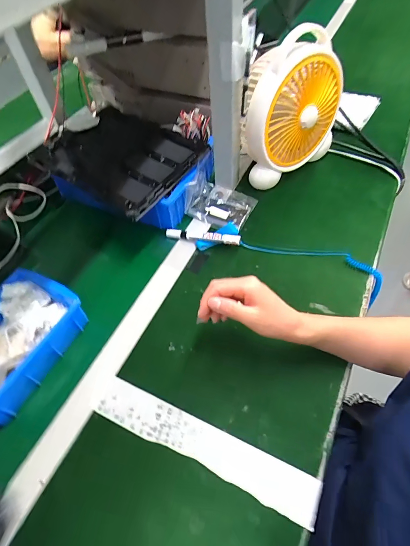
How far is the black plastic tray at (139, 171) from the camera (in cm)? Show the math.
Edge pixels: (53, 142), (177, 186)
True size: about 25.3 cm
Size in the image = sqrt((177 - 53)^2 + (186 - 142)^2) = 132 px
Focal length: about 320 px
Distance = focal length * true size / size in the image = 320 * 25.3 / 132 = 61.3 cm
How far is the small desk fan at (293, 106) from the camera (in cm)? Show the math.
Edge pixels: (297, 26), (291, 171)
True size: about 27.8 cm
Size in the image = sqrt((297 - 291)^2 + (171 - 26)^2) = 145 px
Distance = focal length * true size / size in the image = 320 * 27.8 / 145 = 61.4 cm
